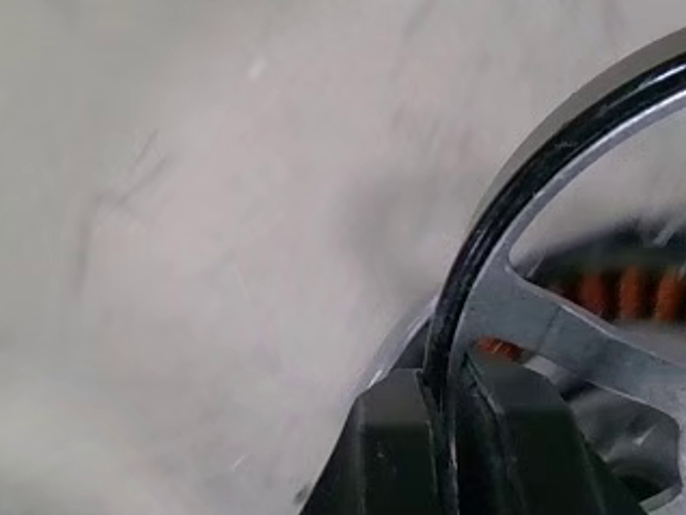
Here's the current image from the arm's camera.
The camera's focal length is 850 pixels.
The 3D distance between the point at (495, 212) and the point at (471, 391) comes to 0.020 m.
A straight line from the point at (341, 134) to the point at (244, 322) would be 0.043 m long.
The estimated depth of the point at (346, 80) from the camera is 0.176 m.
